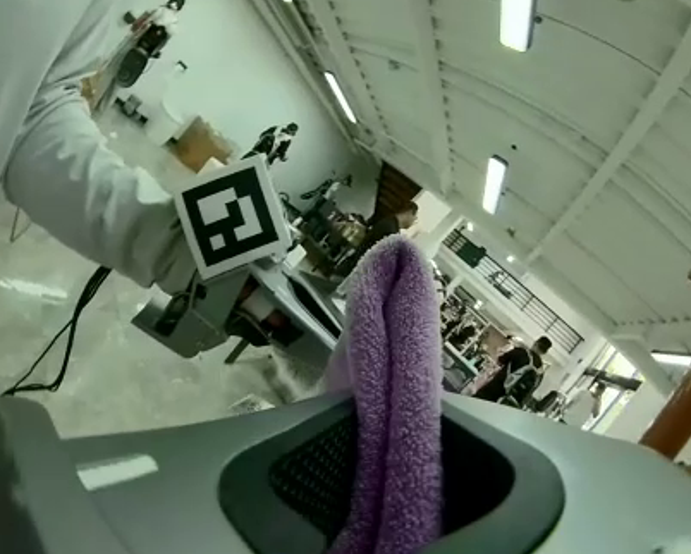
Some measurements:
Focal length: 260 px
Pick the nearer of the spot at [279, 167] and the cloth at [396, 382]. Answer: The cloth at [396, 382].
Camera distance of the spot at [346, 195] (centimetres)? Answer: I'd say 533.3cm.
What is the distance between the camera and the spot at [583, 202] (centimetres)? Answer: 161.4cm from the camera.
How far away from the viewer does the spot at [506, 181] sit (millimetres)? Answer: It's roughly 2642mm from the lens.
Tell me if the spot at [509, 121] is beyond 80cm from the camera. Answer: yes
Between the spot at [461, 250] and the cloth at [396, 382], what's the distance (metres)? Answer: Just about 5.022m.
